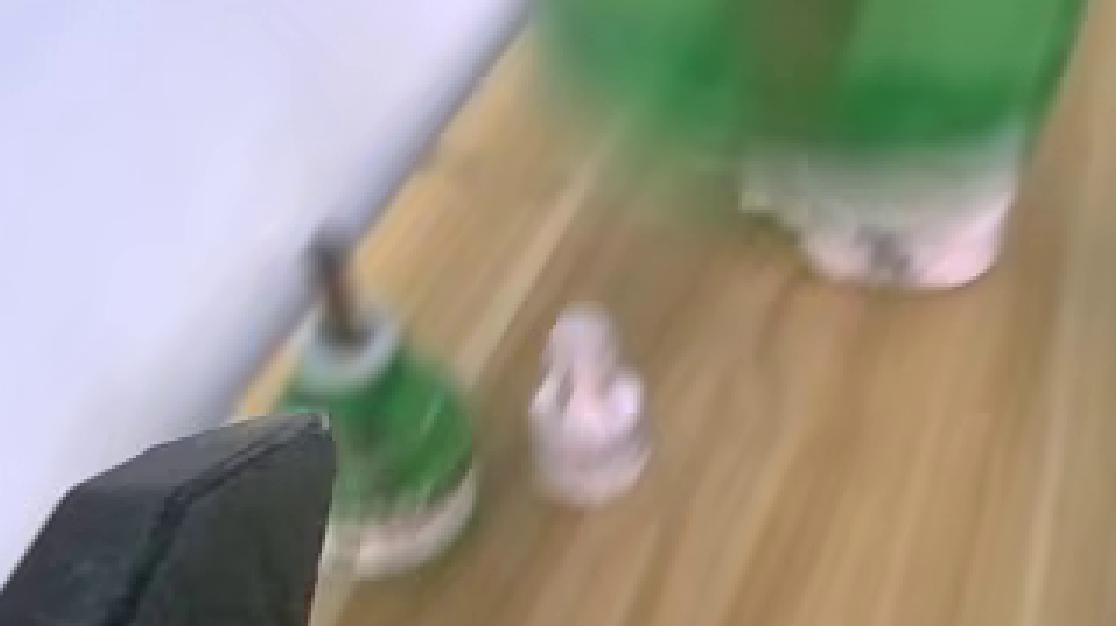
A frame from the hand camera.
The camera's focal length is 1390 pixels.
How wide does the cap measure (inches)? A rough figure will do. Number only.
Answer: 1
The cap is how far from the camera (inches)? A rough figure will do. Number only.
Answer: 12
